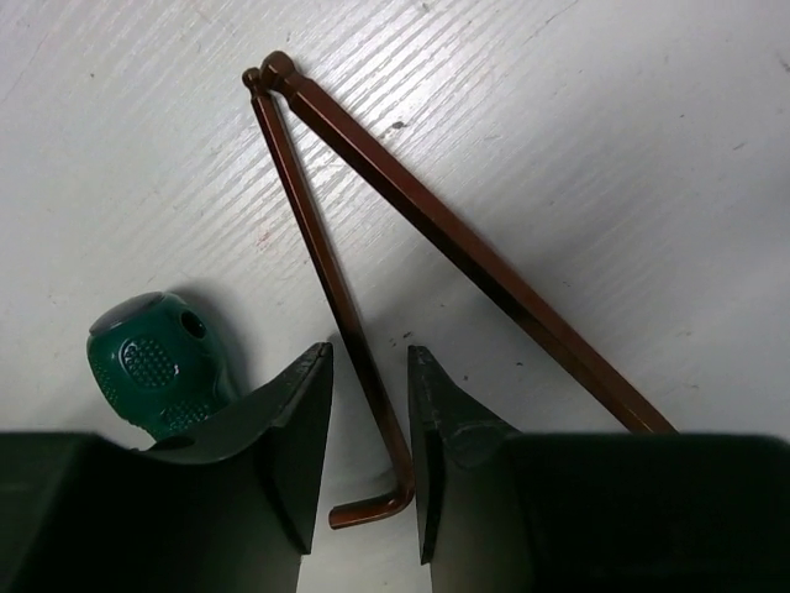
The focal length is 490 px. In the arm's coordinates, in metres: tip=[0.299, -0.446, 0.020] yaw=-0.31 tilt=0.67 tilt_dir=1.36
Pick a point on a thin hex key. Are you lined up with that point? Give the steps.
Thin hex key: pixel (354, 513)
Spot straight below the gripper: (368, 354)
Gap right in the image ≈ -0.005 m
Gap up in the image ≈ -0.058 m
Image right, in the arm's axes = (cos(yaw), sin(yaw)) = (cos(-0.31), sin(-0.31)) = (0.952, -0.305)
Image up, in the arm's axes = (-sin(yaw), cos(yaw)) = (0.305, 0.952)
Move = gap right * image right + gap up * image up = -0.005 * (0.952, -0.305) + (-0.058) * (0.305, 0.952) = (-0.022, -0.054) m
Target = tip + move = (0.299, -0.446) + (-0.022, -0.054) = (0.277, -0.500) m
Length of the move = sqrt((-0.022)^2 + (-0.054)^2) = 0.058 m
Lined up (within 0.02 m)? 0.058 >= 0.02, so no
